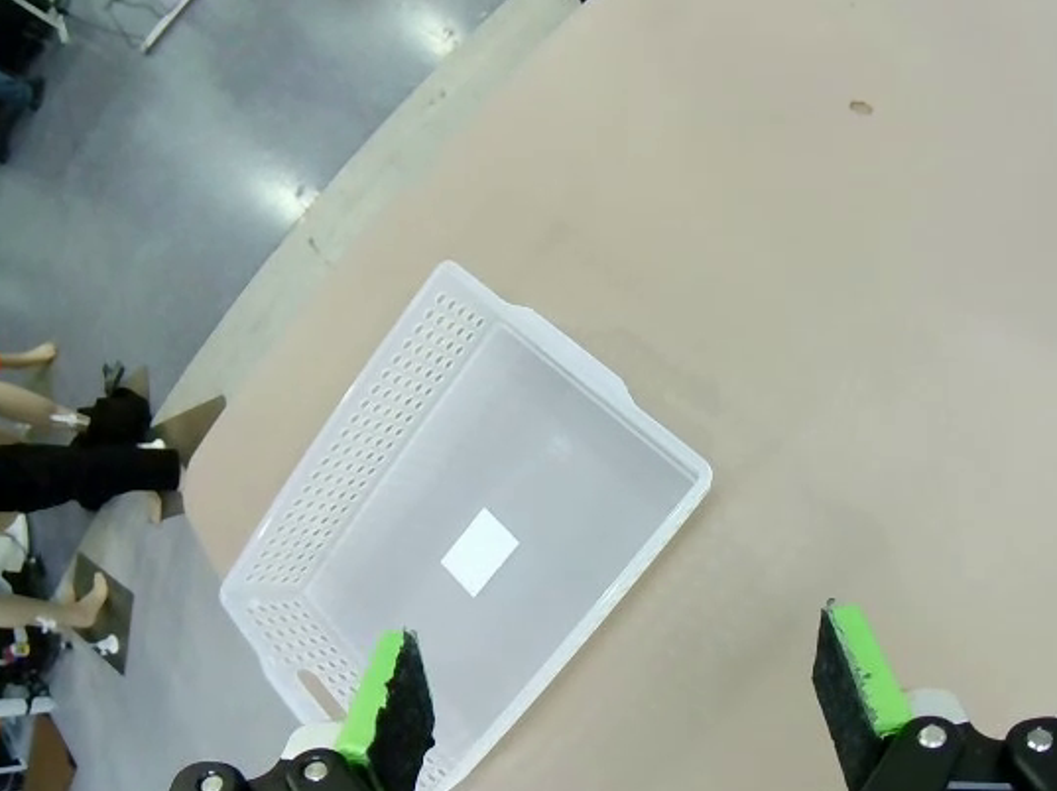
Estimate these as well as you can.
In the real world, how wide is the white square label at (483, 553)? 3.6cm
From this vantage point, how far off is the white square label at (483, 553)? 46.7cm
